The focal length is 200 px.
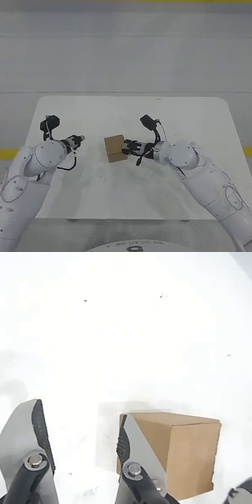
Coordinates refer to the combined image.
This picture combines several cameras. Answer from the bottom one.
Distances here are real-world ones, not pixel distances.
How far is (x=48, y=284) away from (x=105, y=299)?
65 mm

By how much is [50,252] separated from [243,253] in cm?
34.9

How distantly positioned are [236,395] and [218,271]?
21.1 cm

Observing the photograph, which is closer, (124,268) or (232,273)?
(124,268)

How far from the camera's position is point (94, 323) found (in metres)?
0.23

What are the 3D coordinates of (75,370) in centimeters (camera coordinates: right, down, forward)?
(-5.3, -0.9, 21.6)

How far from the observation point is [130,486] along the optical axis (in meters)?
0.08

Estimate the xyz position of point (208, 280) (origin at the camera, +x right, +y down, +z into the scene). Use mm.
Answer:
(119, -142, 353)

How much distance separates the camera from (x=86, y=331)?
224 mm

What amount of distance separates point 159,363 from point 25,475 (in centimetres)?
24.5

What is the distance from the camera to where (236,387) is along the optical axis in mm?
413

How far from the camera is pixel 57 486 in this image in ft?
0.66

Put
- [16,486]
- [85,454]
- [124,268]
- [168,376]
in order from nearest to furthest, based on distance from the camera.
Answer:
[16,486], [85,454], [124,268], [168,376]

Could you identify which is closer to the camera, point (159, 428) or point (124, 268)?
point (159, 428)

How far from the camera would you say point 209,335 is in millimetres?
358

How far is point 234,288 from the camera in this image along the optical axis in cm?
39.4

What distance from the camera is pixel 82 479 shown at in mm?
219
